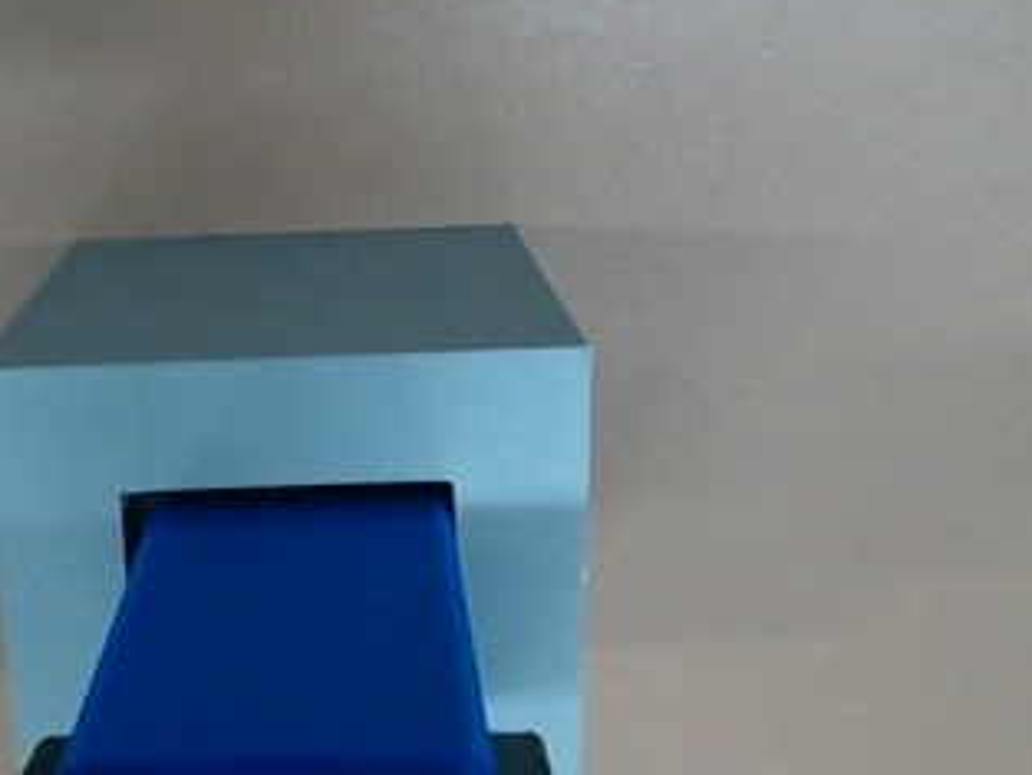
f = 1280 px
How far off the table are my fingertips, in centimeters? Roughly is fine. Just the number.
12
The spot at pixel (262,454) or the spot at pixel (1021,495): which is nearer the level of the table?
spot at pixel (1021,495)
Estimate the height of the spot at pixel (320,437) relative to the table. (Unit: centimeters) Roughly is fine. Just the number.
8
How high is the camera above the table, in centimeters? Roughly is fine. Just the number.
25
